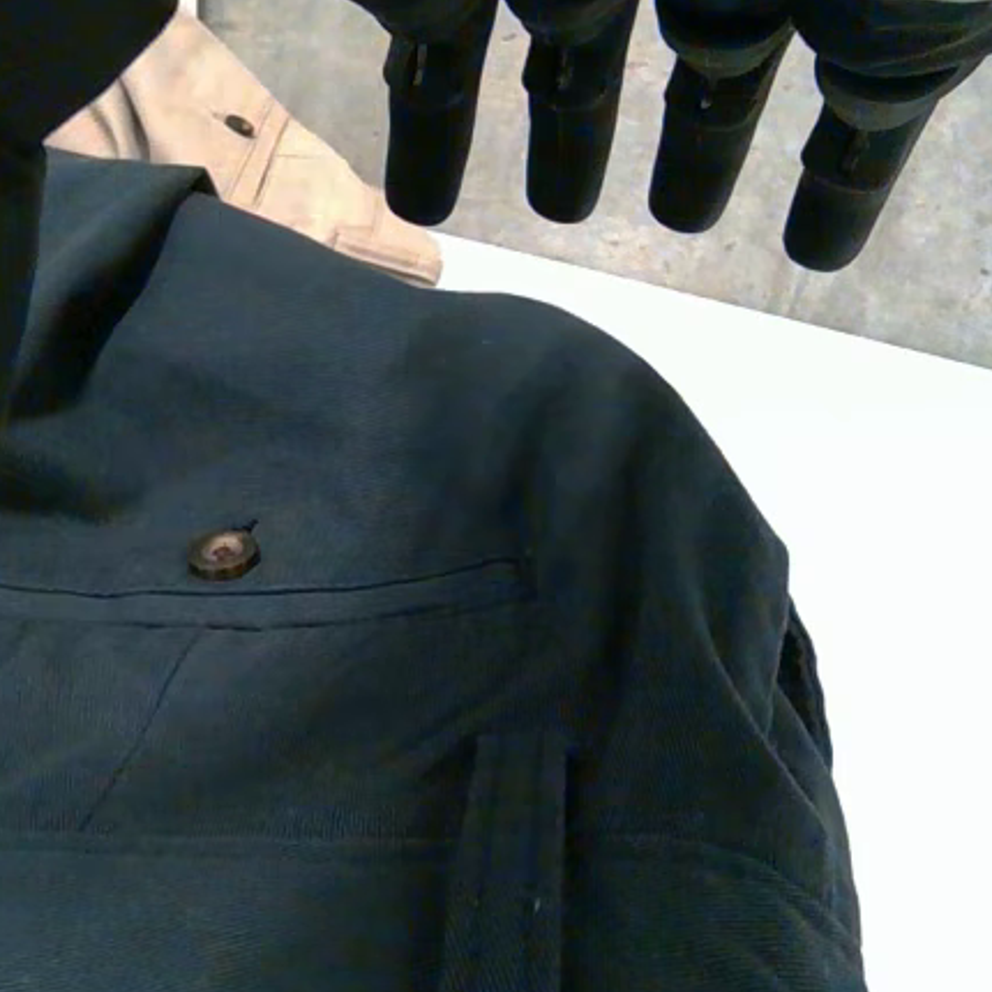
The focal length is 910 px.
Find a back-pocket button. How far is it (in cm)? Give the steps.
Pixel: (222, 552)
Endpoints: (190, 567), (256, 545)
Size in the image = √((256 - 190)² + (567 - 545)²) = 70 px
Actual size ≈ 1.5 cm
Distance from the camera = focal length × actual size / size in the image = 910 × 1.5 / 70 = 19.5 cm
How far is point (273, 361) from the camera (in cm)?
23.4
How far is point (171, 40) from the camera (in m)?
0.484
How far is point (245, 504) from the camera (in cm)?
21.3
